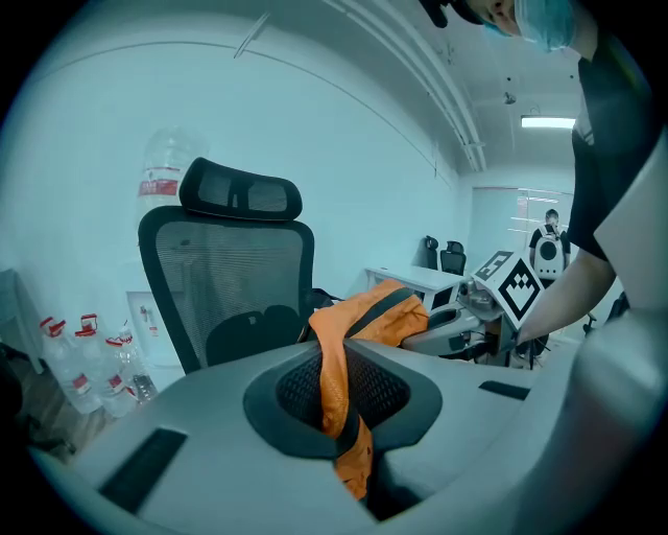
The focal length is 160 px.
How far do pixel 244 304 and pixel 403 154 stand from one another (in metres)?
1.925

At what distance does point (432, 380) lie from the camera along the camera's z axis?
52mm

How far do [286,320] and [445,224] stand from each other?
9.178 ft

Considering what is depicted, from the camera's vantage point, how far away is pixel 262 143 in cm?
71.9

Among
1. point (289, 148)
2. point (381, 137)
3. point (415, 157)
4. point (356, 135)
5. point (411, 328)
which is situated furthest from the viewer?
point (415, 157)

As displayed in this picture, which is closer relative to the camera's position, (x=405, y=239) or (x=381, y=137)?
(x=381, y=137)

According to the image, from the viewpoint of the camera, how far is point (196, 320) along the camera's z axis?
0.298 m

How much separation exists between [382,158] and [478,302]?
1512 mm

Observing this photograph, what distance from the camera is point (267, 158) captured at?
0.756 meters

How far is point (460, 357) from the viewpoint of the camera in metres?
0.152

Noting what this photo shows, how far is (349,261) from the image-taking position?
1226 millimetres

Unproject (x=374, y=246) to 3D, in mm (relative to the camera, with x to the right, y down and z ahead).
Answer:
(348, -160, 1363)

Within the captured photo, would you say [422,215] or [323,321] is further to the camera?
[422,215]

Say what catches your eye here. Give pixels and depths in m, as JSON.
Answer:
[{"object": "orange fabric", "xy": [336, 367], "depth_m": 0.093}]

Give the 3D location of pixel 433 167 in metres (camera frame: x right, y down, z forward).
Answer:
(1.433, -1.399, 1.855)

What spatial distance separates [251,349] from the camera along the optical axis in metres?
0.387

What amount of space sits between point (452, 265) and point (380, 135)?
1911mm

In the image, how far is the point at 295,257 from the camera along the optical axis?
0.558m
